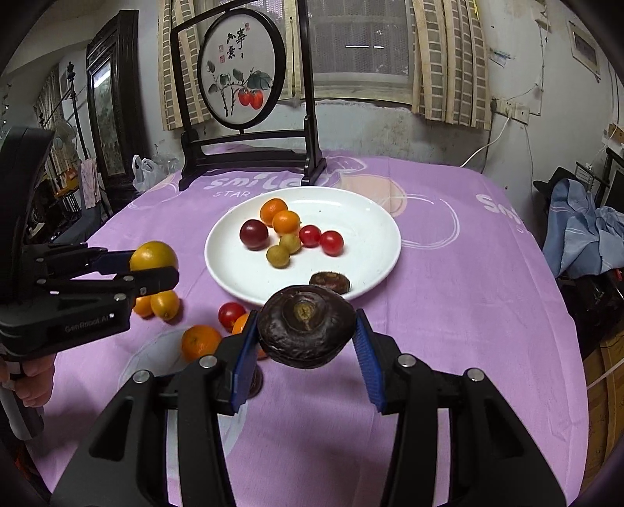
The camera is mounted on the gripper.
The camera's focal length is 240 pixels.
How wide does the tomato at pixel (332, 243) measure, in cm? 3.0 cm.
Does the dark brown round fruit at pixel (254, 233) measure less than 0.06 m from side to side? Yep.
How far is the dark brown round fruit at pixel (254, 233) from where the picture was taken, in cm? 30.6 cm.
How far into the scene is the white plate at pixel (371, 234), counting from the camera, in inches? 12.8 in.
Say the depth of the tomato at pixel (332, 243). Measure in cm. 29.4 cm.
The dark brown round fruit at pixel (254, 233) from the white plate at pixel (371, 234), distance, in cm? 15.9 cm.
